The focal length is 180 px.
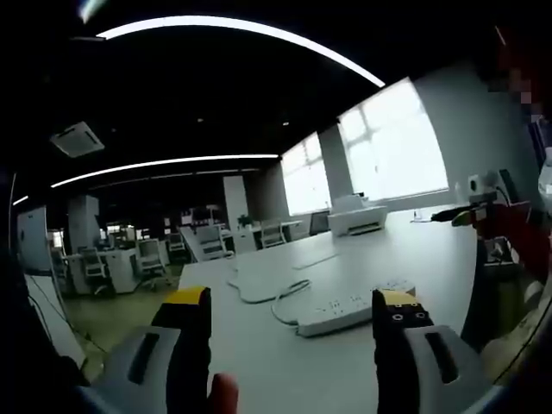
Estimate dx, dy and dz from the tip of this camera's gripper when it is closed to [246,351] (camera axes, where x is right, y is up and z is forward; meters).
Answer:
(-0.066, -0.191, 0.103)

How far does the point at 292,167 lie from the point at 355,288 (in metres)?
4.565

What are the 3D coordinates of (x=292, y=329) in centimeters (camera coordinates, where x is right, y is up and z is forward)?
(1.1, -23.2, 29.0)

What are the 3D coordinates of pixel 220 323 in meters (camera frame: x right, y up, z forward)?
(-0.149, -0.259, 0.323)

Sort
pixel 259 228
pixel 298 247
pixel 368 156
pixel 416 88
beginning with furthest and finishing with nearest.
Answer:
1. pixel 259 228
2. pixel 368 156
3. pixel 416 88
4. pixel 298 247

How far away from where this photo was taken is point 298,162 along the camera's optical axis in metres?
4.554

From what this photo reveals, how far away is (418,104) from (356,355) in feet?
10.019

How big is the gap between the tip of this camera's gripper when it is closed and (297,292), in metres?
0.391

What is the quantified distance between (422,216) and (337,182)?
7.843 feet

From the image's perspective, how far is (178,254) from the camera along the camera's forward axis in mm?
4395

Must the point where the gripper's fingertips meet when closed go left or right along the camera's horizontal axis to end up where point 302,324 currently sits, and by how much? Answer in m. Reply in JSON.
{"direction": "right", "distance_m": 0.028}

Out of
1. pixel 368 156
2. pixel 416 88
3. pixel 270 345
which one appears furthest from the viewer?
pixel 368 156

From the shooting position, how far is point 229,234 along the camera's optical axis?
3259 millimetres

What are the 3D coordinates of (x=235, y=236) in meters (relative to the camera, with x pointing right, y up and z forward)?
(-0.964, -0.549, 3.278)

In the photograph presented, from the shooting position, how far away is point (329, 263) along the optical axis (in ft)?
2.261

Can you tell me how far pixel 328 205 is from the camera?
3916 mm

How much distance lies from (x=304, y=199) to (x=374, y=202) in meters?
2.031

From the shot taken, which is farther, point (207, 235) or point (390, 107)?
point (207, 235)

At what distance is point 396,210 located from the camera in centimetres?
255.0

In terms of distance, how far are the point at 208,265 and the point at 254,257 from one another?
0.276 metres

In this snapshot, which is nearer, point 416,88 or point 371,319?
point 371,319

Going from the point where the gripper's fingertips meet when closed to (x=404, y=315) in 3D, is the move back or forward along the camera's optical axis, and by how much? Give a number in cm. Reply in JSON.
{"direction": "back", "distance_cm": 4.9}

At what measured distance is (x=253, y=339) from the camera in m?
0.264

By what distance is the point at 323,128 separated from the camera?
141.60 inches

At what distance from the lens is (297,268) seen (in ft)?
2.281

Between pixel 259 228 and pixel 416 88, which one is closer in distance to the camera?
pixel 416 88

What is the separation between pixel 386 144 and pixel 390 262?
8.768ft
